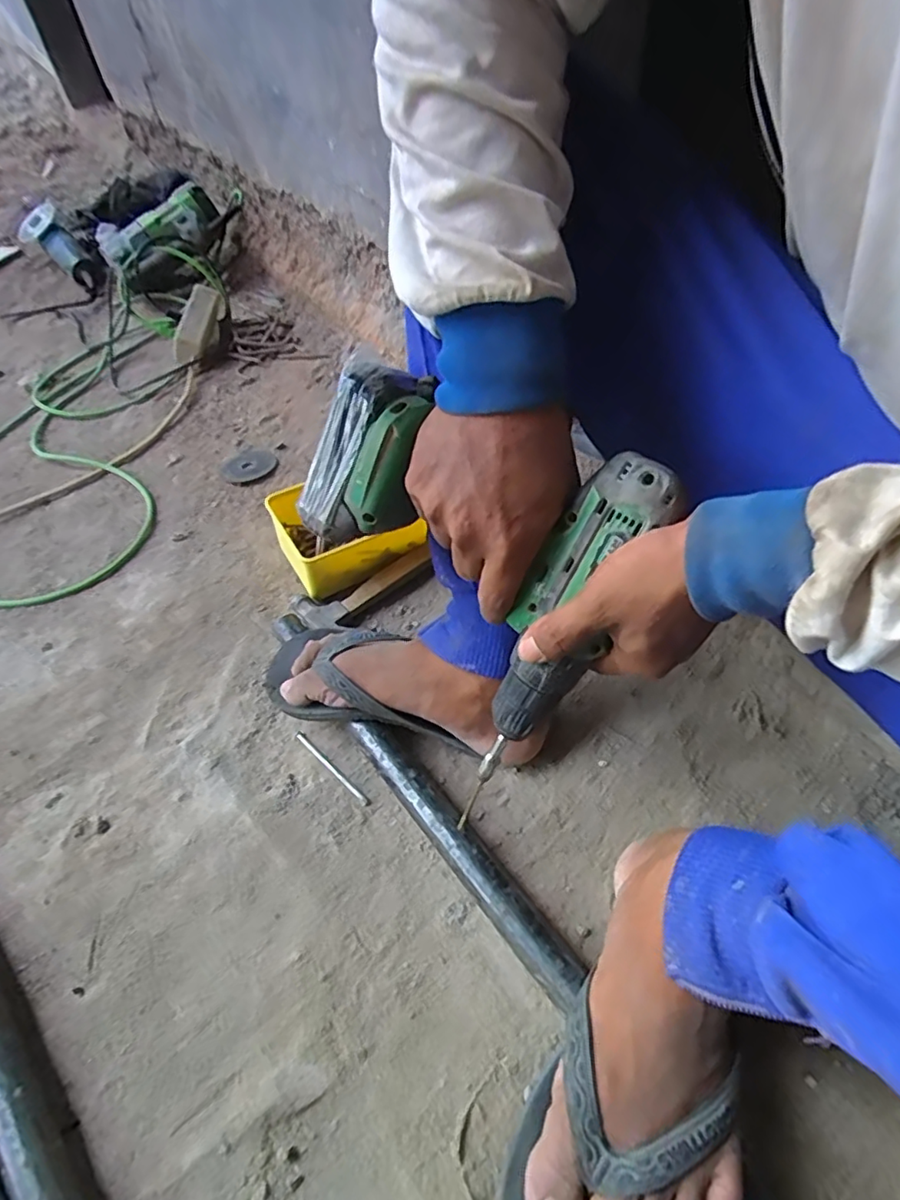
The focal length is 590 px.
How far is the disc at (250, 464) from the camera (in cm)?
80.7
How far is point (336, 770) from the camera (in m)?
0.527
